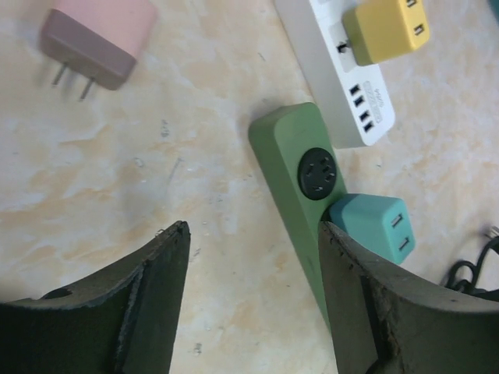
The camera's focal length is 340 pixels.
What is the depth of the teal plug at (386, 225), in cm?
22.1
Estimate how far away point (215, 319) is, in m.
0.229
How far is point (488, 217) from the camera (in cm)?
46.4
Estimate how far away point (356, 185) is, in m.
0.305
